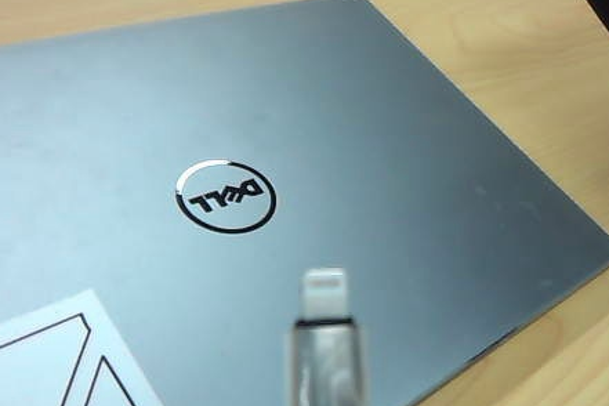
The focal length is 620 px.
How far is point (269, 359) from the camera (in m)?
0.223
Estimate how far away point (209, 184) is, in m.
0.262
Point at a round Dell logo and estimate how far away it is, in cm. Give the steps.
Location: (225, 196)
Opposite edges: (176, 196), (275, 196)
Size in pixels = 275 - 176 = 99 px
True size ≈ 4.0 cm
Depth = focal length · true size / size in pixels = 620 · 4.0 / 99 = 25.1 cm
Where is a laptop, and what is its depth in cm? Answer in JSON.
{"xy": [152, 177], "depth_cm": 25.6}
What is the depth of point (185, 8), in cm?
36.5
